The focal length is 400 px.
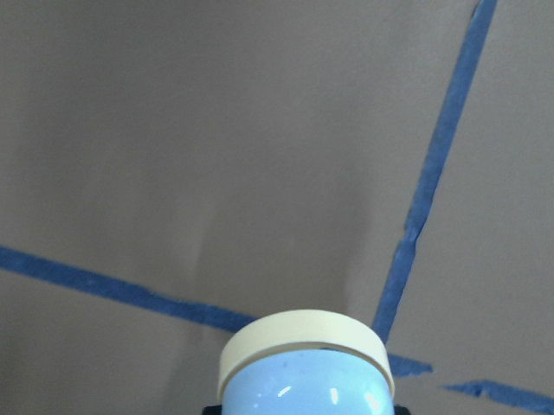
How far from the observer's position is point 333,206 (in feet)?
0.634

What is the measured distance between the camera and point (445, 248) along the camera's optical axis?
200mm

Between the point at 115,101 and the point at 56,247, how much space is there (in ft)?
0.243

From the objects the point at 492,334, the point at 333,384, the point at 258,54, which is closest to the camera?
the point at 333,384

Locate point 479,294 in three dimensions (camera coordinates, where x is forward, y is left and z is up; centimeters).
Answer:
(20.3, -10.2, -4.3)

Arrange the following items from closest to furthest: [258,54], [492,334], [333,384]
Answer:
[333,384] < [258,54] < [492,334]

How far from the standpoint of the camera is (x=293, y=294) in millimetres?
198

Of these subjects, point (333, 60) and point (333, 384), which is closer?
point (333, 384)

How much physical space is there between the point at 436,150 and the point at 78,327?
0.632 ft

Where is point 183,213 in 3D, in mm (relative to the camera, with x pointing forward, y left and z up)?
(192, 45, -2)

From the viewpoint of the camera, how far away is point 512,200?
197 mm

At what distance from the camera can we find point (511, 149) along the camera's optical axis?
0.195 metres

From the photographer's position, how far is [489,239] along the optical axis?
0.656ft

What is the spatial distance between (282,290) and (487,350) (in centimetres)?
11.0

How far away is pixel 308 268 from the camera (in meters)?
0.197

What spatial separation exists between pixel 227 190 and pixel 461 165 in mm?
115

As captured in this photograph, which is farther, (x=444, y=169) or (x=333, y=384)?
(x=444, y=169)

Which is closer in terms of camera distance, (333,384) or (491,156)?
(333,384)

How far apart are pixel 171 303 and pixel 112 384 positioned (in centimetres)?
5.0

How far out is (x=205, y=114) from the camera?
18.6 cm

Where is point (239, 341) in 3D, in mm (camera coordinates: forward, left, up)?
(146, 14, -48)

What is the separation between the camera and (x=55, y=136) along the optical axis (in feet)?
0.607

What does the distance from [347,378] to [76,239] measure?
138 millimetres
